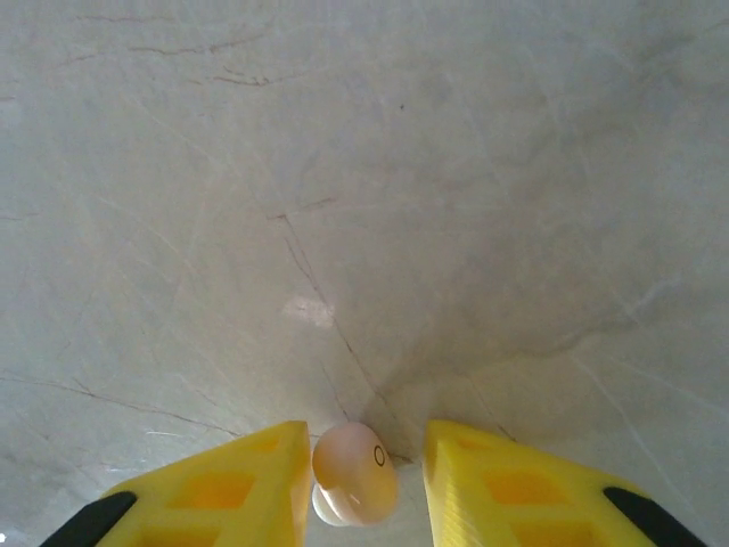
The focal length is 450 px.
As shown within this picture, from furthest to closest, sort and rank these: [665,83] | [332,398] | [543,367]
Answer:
[332,398] → [543,367] → [665,83]

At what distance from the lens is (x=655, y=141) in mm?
60

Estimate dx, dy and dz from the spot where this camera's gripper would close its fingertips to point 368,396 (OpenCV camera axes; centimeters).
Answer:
(0.0, -1.0, 0.2)

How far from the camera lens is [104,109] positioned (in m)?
0.09

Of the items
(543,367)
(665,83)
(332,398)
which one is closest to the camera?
(665,83)

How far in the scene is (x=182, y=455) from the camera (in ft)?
0.42

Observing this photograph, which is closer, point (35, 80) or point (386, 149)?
point (386, 149)

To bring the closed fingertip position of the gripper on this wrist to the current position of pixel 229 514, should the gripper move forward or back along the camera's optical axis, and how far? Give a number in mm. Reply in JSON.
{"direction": "back", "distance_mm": 34}

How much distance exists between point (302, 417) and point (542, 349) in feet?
0.18

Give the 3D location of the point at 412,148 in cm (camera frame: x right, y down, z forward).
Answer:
(0.9, -2.0, 7.2)

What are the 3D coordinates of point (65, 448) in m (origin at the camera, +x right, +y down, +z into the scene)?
(-0.099, 0.058, 0.149)

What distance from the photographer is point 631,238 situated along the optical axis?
0.215ft

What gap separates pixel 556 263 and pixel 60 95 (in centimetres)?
10.3

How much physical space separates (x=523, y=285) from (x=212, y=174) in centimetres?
6.1

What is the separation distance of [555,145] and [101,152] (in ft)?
0.29

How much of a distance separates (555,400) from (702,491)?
0.093 ft

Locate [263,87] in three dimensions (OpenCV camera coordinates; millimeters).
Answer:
(-16, -32, 77)

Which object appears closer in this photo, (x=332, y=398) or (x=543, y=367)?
(x=543, y=367)

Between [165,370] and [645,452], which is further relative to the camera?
[165,370]

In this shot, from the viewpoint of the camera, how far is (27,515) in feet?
0.59

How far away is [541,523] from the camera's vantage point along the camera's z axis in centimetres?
5.7

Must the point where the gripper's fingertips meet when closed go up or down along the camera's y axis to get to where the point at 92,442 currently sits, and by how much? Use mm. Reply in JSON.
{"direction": "down", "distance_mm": 18}

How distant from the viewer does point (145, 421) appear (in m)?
0.13

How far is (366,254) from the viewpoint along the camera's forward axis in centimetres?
8.2

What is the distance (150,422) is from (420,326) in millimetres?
88

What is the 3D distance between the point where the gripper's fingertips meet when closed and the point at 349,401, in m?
0.009

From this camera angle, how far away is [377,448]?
92mm
